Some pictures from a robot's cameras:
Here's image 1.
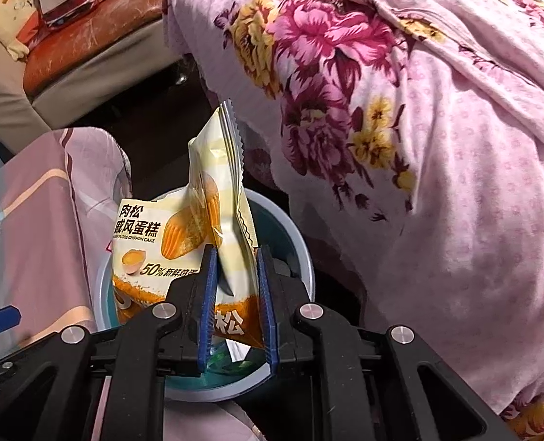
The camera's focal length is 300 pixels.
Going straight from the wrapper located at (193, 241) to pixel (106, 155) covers 0.465 m.
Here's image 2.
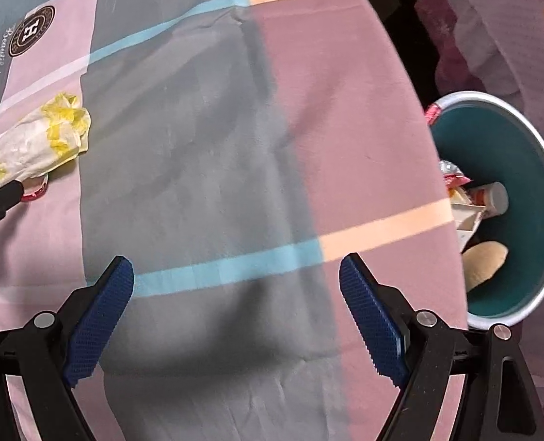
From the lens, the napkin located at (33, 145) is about 0.153 m away.
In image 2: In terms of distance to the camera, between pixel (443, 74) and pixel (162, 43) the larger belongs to pixel (443, 74).
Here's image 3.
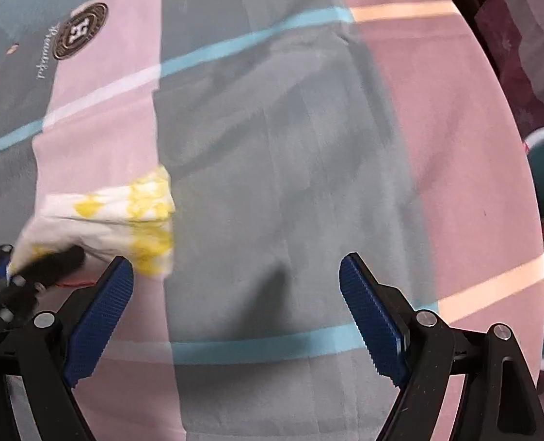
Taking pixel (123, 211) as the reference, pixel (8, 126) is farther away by 0.079 m.
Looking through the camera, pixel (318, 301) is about 0.159 m away.
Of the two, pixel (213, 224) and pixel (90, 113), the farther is pixel (90, 113).
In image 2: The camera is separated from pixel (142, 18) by 0.207 m.
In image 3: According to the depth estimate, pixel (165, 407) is 0.160 m from the camera.
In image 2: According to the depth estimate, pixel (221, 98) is 0.190 m from the camera.
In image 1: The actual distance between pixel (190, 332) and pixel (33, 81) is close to 1.212 m.
